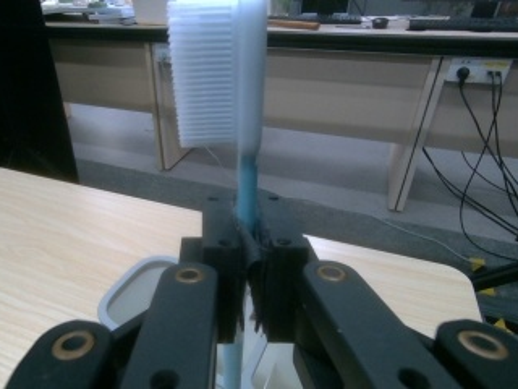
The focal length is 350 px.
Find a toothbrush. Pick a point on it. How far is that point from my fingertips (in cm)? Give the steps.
Where the fingertips would meet: at (236, 214), depth ≈ 11.2 cm
Toothbrush: at (217, 28), depth ≈ 7.6 cm
Forward = object depth - fingertip depth = 7.6 - 11.2 = -3.6 cm
Right of the fingertips ≈ -0.7 cm
Down from the fingertips ≈ -4.3 cm
Distance = sqrt(forward^2 + right^2 + down^2) = sqrt((-3.6)^2 + (-0.7)^2 + (-4.3)^2) = 5.7 cm
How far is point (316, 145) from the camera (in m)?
2.218
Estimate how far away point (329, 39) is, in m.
1.342
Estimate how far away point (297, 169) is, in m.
1.981
